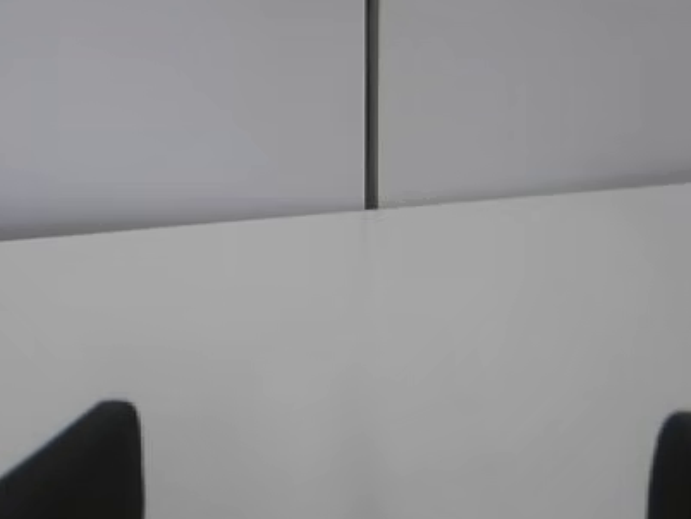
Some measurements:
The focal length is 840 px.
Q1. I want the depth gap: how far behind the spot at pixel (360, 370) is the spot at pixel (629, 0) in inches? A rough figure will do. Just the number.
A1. 4

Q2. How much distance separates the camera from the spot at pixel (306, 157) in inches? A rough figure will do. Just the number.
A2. 22

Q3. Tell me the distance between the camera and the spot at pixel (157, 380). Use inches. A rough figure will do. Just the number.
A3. 17

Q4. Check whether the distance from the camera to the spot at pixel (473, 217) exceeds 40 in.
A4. No.

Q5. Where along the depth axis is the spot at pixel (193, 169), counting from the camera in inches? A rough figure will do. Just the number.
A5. 21

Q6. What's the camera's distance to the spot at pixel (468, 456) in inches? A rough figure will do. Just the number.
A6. 15

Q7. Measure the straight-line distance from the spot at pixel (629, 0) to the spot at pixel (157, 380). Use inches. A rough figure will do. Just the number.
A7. 14

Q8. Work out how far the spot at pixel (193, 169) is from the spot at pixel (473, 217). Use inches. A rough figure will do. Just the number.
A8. 7

